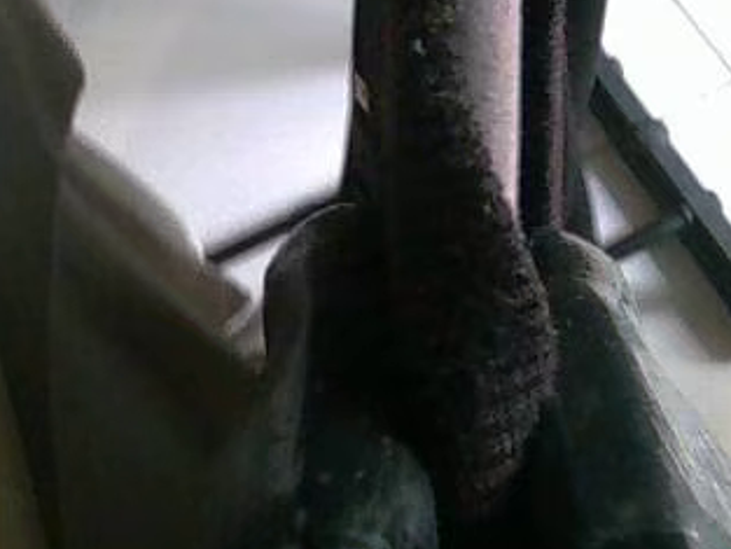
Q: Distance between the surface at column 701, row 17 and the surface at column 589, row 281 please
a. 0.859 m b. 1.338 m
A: a.
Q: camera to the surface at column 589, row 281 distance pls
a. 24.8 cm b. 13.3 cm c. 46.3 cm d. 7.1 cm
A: d.
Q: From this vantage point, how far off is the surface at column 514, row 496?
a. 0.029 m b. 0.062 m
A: b.
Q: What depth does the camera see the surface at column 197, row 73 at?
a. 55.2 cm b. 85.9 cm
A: b.
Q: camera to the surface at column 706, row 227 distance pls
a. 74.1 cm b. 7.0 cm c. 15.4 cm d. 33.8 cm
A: a.
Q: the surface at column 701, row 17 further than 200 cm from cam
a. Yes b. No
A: b.
